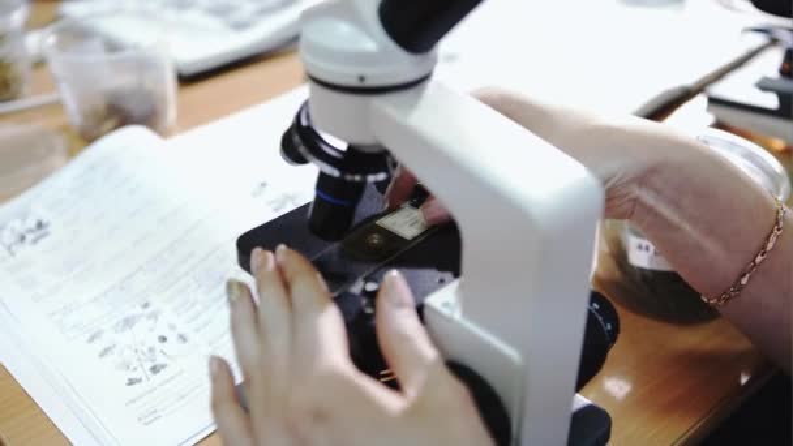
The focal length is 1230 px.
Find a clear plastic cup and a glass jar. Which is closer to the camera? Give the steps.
Clear plastic cup: at (111, 74), depth ≈ 84.6 cm
Glass jar: at (652, 262), depth ≈ 66.4 cm
Compare the depths: 66.4 < 84.6
Closer: glass jar
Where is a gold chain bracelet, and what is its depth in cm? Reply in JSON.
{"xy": [753, 262], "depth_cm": 62.1}
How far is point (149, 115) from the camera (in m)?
0.86
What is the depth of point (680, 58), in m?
0.89
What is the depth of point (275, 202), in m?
0.76
